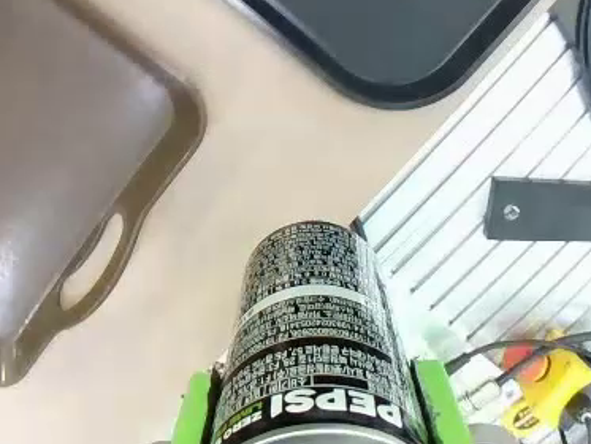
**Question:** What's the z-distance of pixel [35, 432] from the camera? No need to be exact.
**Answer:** about 45 cm

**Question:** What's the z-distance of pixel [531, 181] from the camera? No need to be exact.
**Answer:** about 52 cm

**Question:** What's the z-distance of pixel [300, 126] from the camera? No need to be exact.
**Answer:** about 35 cm

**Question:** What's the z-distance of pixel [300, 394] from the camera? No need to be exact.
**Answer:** about 11 cm

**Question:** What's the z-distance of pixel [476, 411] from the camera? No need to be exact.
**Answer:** about 61 cm

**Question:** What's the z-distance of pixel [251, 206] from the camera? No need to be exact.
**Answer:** about 37 cm

